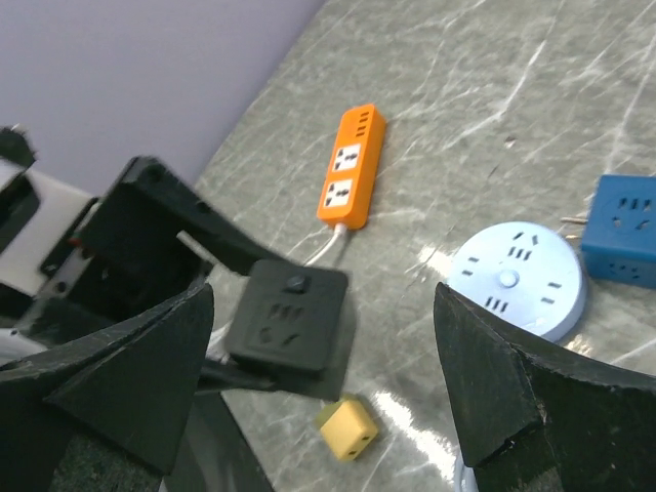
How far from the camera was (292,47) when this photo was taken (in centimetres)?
74.5

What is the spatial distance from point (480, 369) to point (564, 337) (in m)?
0.251

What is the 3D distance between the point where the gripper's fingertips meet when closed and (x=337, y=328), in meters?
0.063

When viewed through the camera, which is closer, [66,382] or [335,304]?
[66,382]

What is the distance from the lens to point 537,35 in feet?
1.415

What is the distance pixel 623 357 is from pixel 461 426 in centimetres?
23.4

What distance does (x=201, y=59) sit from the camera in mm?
716

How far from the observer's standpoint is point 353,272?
447 millimetres

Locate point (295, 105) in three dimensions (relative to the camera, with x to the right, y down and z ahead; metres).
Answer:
(-0.065, -0.226, 0.655)

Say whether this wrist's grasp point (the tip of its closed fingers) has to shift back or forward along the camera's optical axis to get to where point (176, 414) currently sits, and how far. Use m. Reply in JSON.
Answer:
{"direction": "back", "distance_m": 0.031}

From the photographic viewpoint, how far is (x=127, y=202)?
225 mm

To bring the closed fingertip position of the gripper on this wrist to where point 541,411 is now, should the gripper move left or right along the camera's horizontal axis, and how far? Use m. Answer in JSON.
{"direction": "right", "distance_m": 0.040}

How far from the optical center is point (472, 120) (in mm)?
437

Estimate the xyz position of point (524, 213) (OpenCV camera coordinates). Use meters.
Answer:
(0.169, -0.027, 0.361)

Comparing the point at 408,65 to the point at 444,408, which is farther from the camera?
the point at 408,65

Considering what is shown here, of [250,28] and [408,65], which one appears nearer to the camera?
[408,65]

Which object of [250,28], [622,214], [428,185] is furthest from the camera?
[250,28]

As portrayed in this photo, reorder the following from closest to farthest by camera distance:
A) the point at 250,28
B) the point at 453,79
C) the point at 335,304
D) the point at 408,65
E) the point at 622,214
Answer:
the point at 335,304 < the point at 622,214 < the point at 453,79 < the point at 408,65 < the point at 250,28

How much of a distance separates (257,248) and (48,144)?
0.594 metres

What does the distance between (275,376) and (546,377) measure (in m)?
0.165

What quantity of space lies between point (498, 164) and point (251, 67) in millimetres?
560

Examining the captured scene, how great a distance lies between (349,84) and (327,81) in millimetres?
53

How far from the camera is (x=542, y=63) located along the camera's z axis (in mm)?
414

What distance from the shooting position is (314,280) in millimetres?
223

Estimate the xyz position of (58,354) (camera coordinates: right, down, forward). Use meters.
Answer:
(-0.059, 0.024, 0.085)

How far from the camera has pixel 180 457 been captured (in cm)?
47.4

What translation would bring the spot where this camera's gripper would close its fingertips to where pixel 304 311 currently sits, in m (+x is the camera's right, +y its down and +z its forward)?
(-0.011, 0.017, 0.063)
